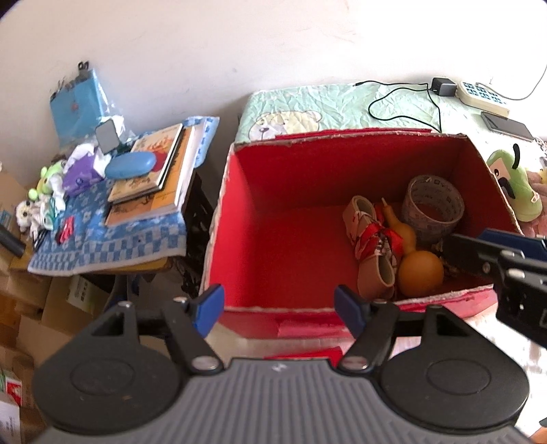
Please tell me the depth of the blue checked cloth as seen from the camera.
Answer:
43.2 centimetres, roughly.
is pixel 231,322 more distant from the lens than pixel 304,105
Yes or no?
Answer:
No.
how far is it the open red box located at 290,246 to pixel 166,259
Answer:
Best guess: 20.9 centimetres.
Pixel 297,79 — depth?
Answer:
Roughly 58.9 centimetres from the viewpoint.
